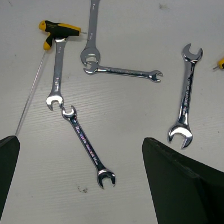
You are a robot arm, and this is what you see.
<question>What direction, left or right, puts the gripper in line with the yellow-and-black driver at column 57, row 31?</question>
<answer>Left.</answer>
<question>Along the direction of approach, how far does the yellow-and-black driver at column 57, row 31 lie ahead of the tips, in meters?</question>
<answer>Approx. 0.280m.</answer>
